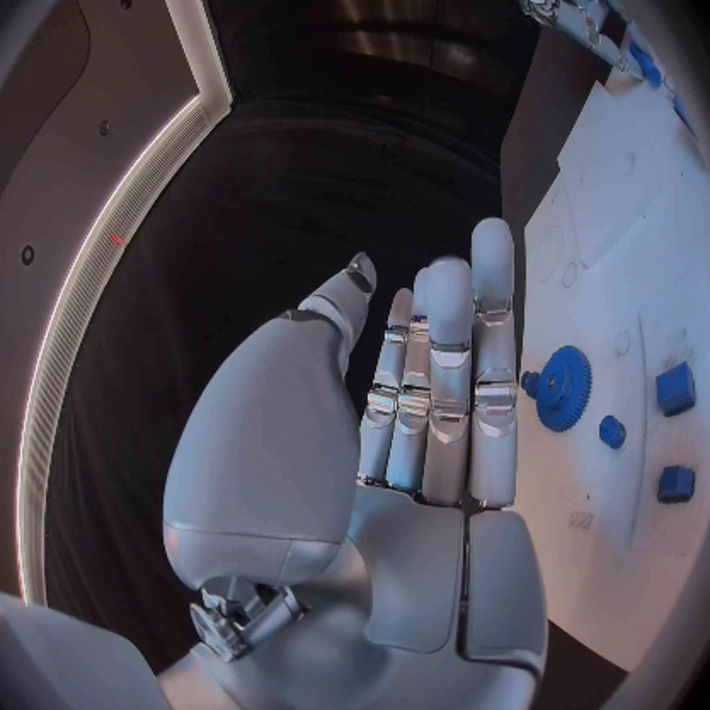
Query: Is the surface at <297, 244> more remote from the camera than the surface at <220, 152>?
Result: No
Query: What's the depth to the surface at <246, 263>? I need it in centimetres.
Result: 72.2
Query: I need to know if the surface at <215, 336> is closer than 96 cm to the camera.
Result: Yes
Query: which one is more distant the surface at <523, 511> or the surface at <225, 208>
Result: surface at <225, 208>
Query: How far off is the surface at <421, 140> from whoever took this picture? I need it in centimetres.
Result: 83.0
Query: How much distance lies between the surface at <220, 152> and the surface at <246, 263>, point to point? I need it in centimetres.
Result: 77.5
